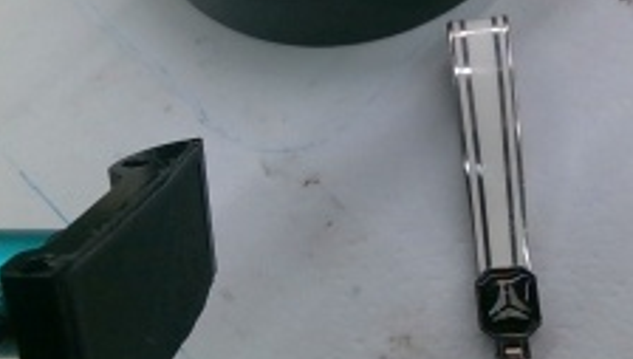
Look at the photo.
### Could you work out the distance between the emblem clasp @ (504, 306) and the spot at (611, 286), in mm?
Roughly 31 millimetres in a straight line.

### Give the depth of the spot at (343, 134) relative to the camera. Report lengths in mm.
The camera is 191 millimetres from the spot at (343, 134).

### What distance separates the spot at (527, 309) from the camera, in mm?
Depth: 156 millimetres.

